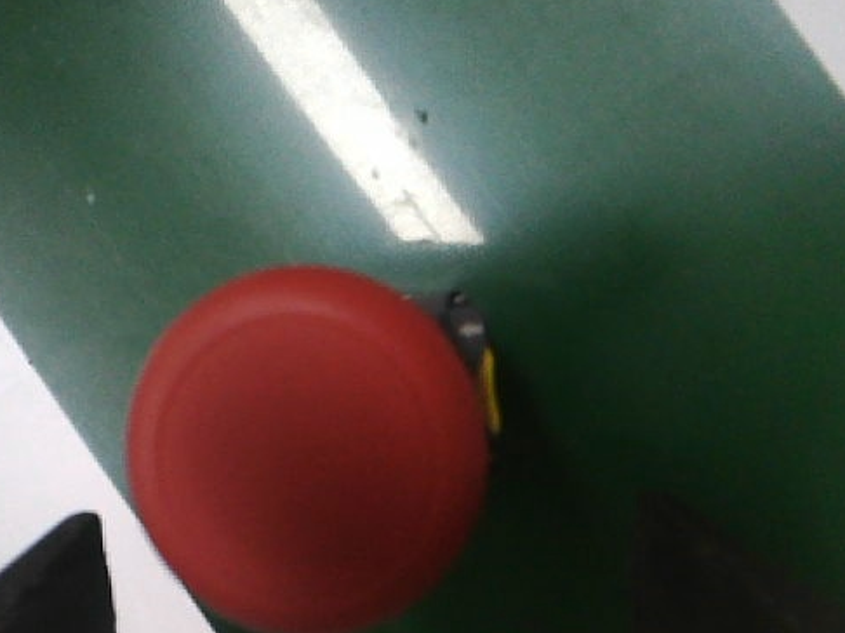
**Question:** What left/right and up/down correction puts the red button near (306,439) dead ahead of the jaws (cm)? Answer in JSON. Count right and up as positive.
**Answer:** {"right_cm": -0.9, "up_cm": 2.7}

